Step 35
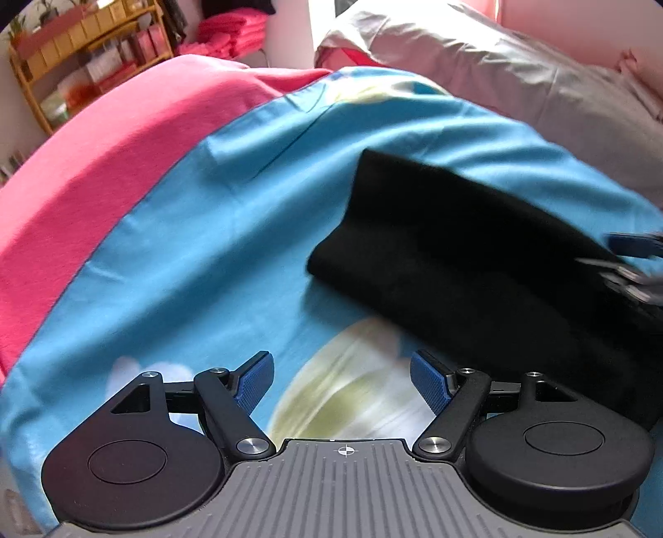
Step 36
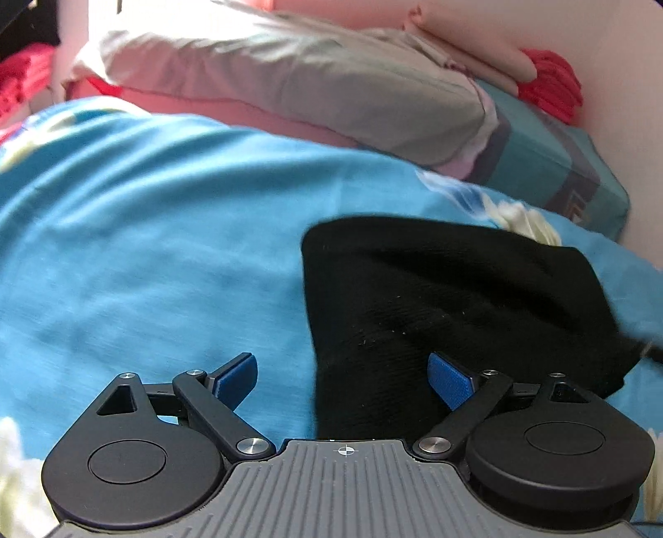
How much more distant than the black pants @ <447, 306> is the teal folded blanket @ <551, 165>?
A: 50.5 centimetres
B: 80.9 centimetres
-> A
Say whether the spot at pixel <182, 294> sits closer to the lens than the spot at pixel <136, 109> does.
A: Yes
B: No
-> A
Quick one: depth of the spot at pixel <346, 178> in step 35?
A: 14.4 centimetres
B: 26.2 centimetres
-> B
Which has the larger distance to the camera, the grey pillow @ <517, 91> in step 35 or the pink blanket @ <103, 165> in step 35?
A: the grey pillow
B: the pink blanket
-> A
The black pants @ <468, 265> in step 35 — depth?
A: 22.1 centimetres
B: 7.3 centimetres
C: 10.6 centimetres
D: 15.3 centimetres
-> A
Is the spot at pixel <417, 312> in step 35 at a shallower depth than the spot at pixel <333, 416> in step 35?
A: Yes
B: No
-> B
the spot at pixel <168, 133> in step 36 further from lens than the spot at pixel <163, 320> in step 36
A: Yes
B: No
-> A
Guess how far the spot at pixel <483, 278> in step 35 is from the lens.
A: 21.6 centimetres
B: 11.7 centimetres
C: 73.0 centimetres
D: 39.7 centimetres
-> A
